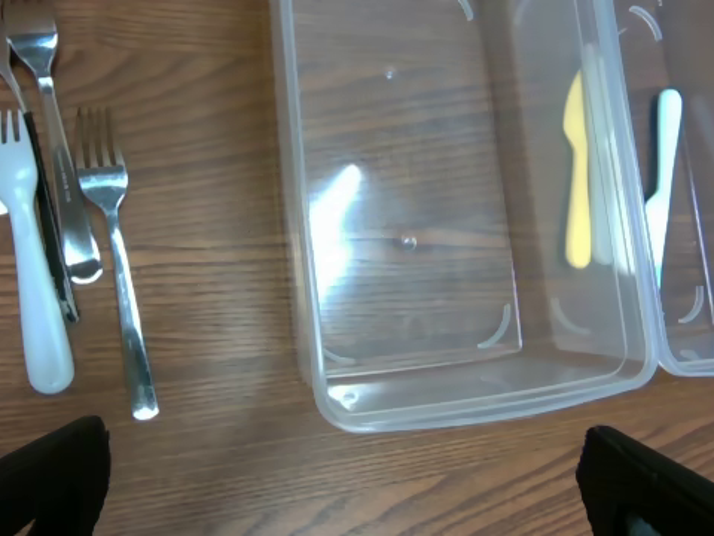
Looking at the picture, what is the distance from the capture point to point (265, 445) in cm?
28.4

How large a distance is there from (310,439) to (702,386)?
322mm

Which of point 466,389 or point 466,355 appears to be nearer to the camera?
point 466,389

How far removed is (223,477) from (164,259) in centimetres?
13.0

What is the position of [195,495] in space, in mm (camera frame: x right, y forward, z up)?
(-91, 269, -128)

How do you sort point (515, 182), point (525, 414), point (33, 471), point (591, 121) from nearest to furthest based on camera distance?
point (33, 471) < point (525, 414) < point (591, 121) < point (515, 182)

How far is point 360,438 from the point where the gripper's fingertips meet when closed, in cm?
22.0

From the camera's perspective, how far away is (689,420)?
1.255 feet

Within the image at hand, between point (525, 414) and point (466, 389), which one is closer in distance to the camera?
point (525, 414)

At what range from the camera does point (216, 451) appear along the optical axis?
27.6 centimetres

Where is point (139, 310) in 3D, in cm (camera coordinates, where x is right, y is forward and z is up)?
(-12.5, 27.3, -2.4)

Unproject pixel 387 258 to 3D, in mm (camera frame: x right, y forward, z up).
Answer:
(20, 323, 6)

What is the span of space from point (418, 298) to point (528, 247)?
9.7 centimetres

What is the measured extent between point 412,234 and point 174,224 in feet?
0.503

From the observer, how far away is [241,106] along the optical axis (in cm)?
30.7

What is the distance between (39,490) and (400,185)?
0.940ft

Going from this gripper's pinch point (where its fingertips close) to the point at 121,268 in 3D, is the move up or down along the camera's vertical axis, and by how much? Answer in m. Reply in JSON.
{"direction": "up", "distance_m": 0.034}

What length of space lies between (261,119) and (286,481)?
22.4 cm

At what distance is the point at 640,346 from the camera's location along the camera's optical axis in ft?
0.844

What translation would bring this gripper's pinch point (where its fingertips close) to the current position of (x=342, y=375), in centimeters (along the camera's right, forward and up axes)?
(-0.6, 20.8, -3.4)

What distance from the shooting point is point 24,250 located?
0.255m

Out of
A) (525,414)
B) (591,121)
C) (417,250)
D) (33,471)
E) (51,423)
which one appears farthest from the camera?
(417,250)

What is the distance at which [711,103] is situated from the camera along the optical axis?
43.5 centimetres

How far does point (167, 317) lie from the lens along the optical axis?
0.277 metres

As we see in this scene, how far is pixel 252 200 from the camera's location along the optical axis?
0.301m

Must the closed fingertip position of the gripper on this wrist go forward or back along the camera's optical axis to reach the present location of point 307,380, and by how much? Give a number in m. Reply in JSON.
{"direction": "forward", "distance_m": 0.196}
